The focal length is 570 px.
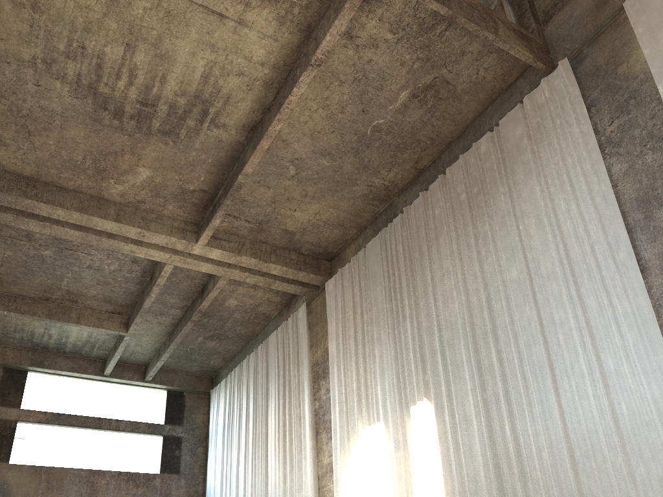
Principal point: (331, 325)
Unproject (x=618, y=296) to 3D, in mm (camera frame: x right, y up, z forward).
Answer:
(3689, 370, 7326)

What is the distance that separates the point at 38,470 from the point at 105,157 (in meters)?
11.5

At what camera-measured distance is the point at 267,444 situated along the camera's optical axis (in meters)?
16.1

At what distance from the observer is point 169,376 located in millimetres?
21250

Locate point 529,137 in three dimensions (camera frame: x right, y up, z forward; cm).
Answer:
(324, 308, 931)

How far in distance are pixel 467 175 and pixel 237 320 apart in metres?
9.55

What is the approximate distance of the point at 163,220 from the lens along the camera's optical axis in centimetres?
1299

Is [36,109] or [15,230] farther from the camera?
[15,230]

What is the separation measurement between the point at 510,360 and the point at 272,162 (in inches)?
247

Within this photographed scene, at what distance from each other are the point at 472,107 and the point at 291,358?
8091 millimetres

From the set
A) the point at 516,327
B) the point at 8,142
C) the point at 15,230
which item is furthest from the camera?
the point at 15,230

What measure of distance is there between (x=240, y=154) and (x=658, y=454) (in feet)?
29.1

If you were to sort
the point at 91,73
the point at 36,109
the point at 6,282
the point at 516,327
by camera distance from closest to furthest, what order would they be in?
the point at 516,327, the point at 91,73, the point at 36,109, the point at 6,282

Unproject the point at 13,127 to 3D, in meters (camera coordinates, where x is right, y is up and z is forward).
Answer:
(-5.89, 3.68, 10.55)

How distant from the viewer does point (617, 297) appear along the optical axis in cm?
733

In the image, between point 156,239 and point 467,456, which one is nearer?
point 467,456

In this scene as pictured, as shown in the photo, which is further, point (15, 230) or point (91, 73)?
point (15, 230)

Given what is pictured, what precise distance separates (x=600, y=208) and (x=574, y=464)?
11.4 feet

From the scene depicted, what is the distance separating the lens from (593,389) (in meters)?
7.35

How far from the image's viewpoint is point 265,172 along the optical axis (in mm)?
11928

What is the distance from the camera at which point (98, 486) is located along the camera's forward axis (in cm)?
1877

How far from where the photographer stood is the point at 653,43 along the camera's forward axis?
7.59 meters

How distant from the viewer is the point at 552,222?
8522 mm
